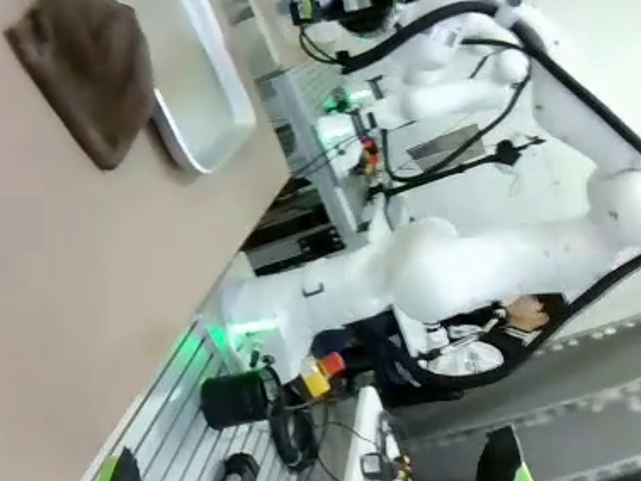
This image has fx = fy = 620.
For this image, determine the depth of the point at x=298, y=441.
43.5 in

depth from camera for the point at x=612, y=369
143.1 in

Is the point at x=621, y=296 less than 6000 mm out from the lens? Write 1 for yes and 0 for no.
1

